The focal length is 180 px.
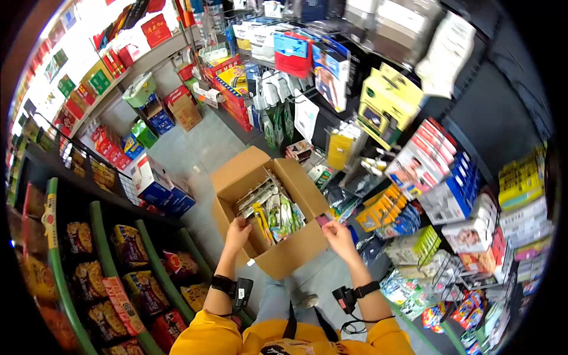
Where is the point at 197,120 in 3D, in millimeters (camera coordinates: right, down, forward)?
(-896, -618, 1708)

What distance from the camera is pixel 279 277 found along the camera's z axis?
2.302 feet

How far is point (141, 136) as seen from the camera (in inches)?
57.89

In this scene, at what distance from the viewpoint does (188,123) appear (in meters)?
1.59

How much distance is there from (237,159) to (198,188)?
2.826ft

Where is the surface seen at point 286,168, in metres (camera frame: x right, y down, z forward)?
(0.023, -0.047, 0.869)

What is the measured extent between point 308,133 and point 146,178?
0.97 meters

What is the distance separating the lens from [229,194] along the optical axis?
84.6 centimetres

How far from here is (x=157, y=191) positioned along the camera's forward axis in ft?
3.12

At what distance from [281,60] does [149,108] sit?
163.7 cm

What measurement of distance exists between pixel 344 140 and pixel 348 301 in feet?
1.63

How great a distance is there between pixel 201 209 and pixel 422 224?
1483 millimetres

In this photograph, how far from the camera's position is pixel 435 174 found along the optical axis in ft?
1.15

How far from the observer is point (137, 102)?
1.23m

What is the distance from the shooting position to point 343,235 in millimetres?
398

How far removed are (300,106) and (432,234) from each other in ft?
2.58

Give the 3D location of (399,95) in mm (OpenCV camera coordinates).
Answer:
(261, -186, 314)

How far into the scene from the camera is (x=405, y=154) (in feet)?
1.36
